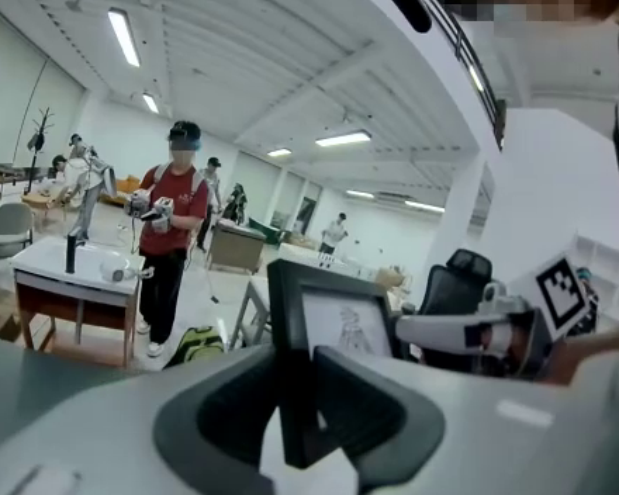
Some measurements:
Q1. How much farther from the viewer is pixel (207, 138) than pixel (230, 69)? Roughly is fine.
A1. The difference in camera distance, pixel (207, 138) minus pixel (230, 69), is 2.4 m.

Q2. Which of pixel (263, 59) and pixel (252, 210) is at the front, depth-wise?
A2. Of pixel (263, 59) and pixel (252, 210), the one in front from the camera's view is pixel (263, 59).

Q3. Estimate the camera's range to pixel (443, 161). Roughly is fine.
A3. The scene depth at pixel (443, 161) is 2.7 m.

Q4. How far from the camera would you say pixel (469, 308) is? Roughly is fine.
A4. From where the picture was taken, pixel (469, 308) is about 1.3 m away.

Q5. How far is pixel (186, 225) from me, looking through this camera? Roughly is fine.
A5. The camera sees pixel (186, 225) at a depth of 1.2 m.

